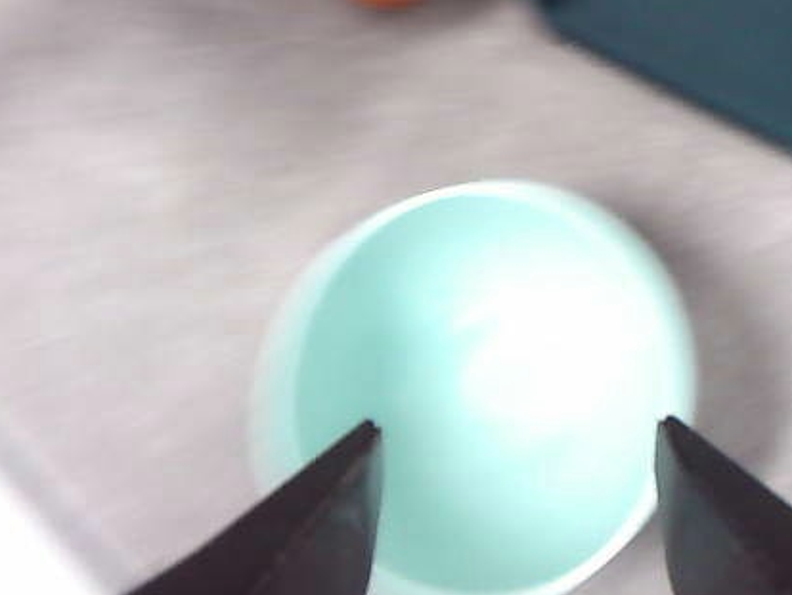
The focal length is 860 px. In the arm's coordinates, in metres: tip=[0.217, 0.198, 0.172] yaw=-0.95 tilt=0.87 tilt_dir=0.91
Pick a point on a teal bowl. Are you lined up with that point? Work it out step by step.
Teal bowl: pixel (502, 324)
Spot straight below the gripper: (680, 559)
Error right in the image ≈ -0.054 m
Error up in the image ≈ 0.077 m
Image right, in the arm's axes = (cos(yaw), sin(yaw)) = (cos(-0.95), sin(-0.95)) = (0.582, -0.813)
Image up, in the arm's axes = (-sin(yaw), cos(yaw)) = (0.813, 0.582)
Move = error right × image right + error up × image up = -0.054 × (0.582, -0.813) + 0.077 × (0.813, 0.582) = (0.031, 0.089) m
New position = tip + move = (0.217, 0.198) + (0.031, 0.089) = (0.248, 0.287) m
Length of the move = √(0.031² + 0.089²) = 0.094 m
Lined up (within 0.02 m)? 0.094 ≥ 0.02, so no
